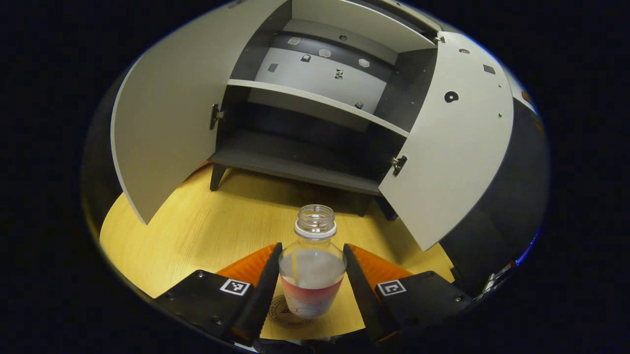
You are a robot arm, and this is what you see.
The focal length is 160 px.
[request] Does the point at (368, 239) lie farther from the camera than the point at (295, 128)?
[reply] no
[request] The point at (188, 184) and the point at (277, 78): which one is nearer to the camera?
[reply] the point at (188, 184)
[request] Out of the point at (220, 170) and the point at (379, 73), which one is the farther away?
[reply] the point at (379, 73)
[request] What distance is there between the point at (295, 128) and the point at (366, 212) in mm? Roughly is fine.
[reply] 403 mm
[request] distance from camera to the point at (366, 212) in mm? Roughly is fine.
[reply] 474 mm
